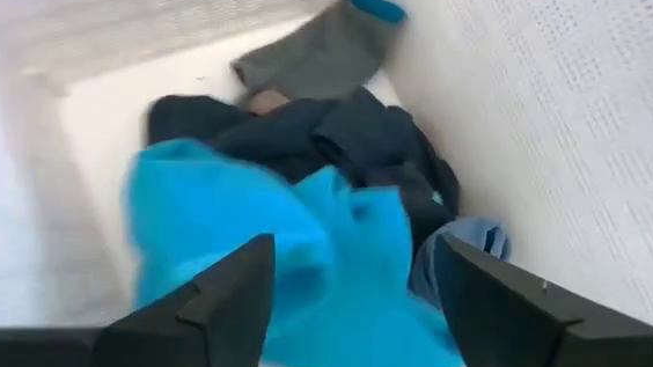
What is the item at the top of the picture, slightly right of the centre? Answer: A grey piece of fabric with a blue edge
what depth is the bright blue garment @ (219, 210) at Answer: 5.8 in.
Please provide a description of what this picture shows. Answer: The picture shows several pieces of fabric in bright blue, dark navy and grey lying inside a white container, with the dark jaws of a gripper visible at the bottom.
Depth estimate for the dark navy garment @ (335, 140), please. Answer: 9.2 in.
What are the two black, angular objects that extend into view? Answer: They are the jaws of a gripper.
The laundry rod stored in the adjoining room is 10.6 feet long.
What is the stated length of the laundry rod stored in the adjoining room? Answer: The laundry rod is stated to be 10.6 feet long.
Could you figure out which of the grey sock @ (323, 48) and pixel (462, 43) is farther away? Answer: The grey sock @ (323, 48).
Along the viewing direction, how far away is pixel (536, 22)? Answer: 7.9 in.
